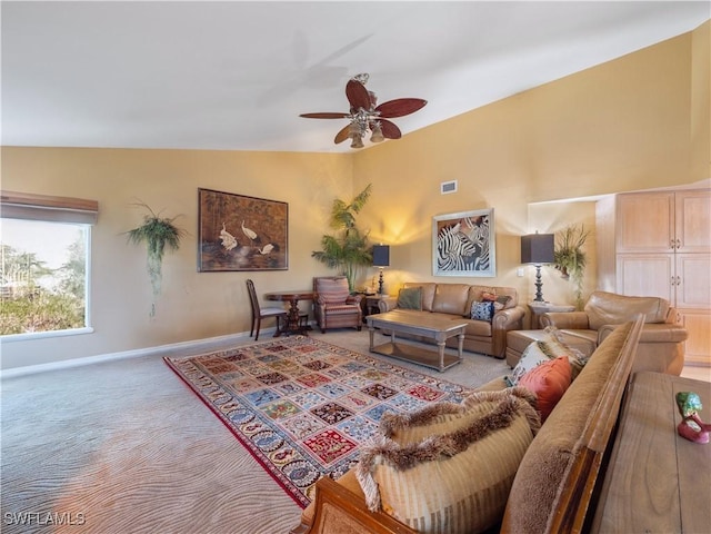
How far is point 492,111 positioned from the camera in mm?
4656

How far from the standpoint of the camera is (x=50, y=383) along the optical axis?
310cm

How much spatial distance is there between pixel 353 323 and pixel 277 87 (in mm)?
3765

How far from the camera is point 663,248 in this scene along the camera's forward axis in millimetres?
3586

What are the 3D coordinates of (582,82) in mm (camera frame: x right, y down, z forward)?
(2965, -2399, 3861)

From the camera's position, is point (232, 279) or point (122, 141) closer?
point (122, 141)

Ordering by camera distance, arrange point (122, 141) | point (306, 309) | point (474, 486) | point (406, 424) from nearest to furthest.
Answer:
point (474, 486) < point (406, 424) < point (122, 141) < point (306, 309)

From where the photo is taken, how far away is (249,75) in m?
2.80

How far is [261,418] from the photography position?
2412mm

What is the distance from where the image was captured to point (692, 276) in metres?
3.50

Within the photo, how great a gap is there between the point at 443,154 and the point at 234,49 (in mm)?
3848

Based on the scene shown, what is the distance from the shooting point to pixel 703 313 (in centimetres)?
346

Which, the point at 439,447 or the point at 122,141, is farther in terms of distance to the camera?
the point at 122,141

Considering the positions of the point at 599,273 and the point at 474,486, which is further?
the point at 599,273

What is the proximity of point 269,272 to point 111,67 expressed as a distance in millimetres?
3546

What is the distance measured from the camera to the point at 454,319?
4.04m

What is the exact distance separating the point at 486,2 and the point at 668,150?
2.81 meters

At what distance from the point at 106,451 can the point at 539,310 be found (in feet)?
15.5

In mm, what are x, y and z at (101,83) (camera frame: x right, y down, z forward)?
(-2128, -1532, 2480)

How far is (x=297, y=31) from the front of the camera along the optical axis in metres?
2.37

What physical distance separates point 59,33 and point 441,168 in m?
4.87

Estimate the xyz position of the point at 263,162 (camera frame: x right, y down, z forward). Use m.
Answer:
(-1.65, -1.87, 5.33)

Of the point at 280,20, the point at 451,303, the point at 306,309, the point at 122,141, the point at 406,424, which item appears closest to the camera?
the point at 406,424
